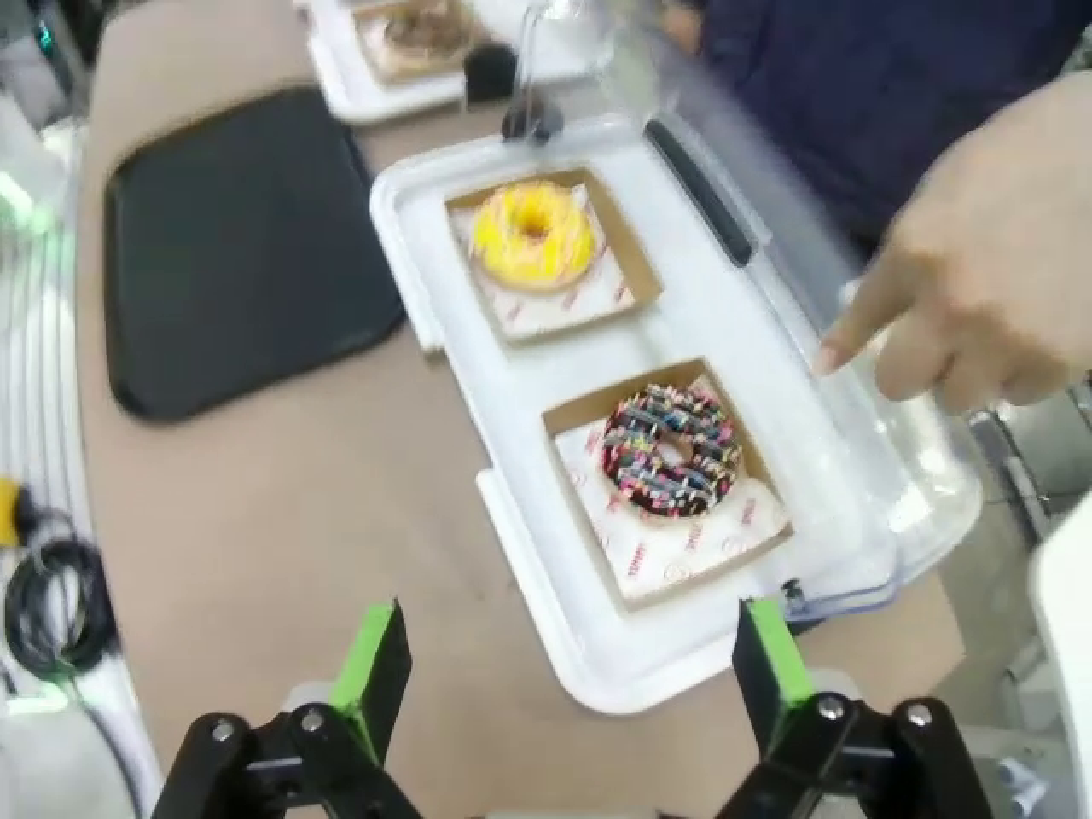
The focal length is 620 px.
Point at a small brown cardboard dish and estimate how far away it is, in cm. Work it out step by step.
Location: (623, 251)
Edges: (474, 279), (628, 224)
Size in pixels = √((628 - 474)² + (279 - 224)²) = 164 px
Actual size ≈ 13.1 cm
Depth = focal length × actual size / size in pixels = 620 × 13.1 / 164 = 49.5 cm
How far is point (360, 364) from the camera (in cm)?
43.9
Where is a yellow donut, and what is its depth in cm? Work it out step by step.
Location: (533, 231)
Edges: (473, 237), (594, 237)
Size in pixels = 594 - 473 = 121 px
Actual size ≈ 9.3 cm
Depth = focal length × actual size / size in pixels = 620 × 9.3 / 121 = 47.7 cm
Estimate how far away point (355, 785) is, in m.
0.079
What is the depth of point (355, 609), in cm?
37.6
